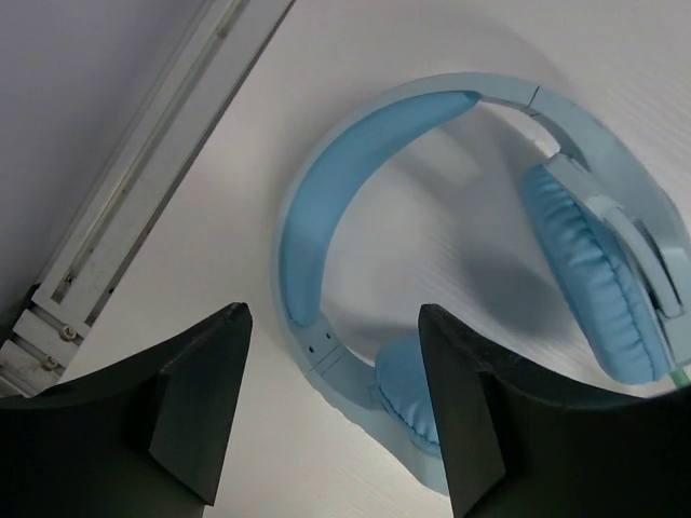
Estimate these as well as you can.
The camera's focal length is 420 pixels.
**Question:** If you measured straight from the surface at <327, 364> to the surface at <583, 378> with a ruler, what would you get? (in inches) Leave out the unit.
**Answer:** 6.3

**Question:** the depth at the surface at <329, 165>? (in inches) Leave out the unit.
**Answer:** 8.0

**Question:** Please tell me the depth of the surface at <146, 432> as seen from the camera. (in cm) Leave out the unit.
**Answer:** 7.7

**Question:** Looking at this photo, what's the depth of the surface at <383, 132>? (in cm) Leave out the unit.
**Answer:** 19.5

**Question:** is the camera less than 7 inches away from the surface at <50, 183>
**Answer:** no

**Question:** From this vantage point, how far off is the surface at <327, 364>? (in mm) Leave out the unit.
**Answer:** 235

